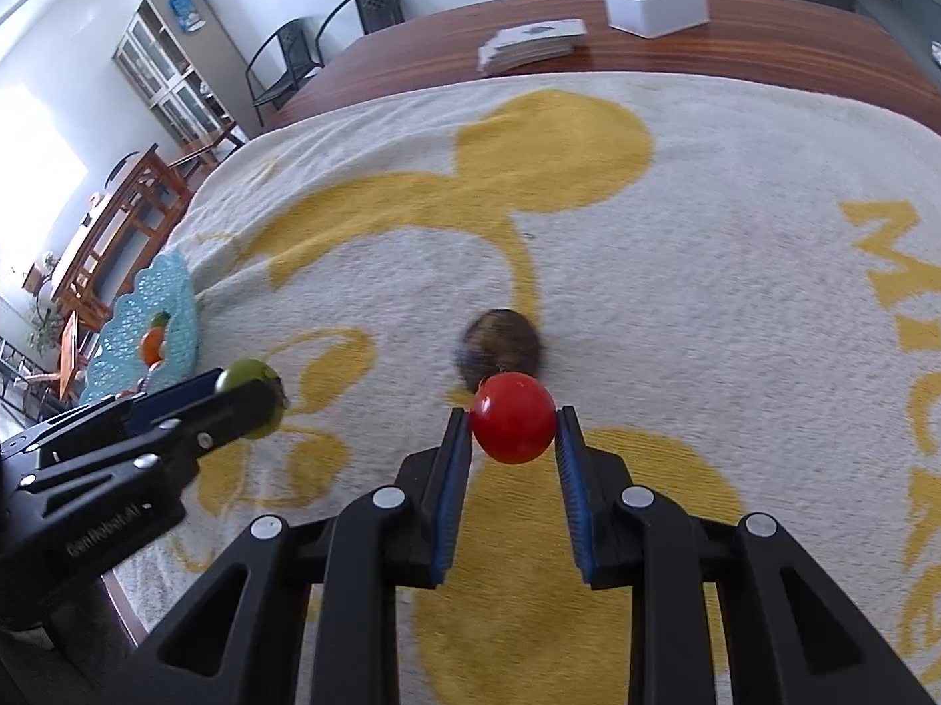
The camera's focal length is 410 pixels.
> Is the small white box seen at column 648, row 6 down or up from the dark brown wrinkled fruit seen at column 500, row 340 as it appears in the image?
up
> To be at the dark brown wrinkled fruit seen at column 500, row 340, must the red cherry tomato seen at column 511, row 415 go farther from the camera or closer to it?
farther
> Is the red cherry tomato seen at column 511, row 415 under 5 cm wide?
yes
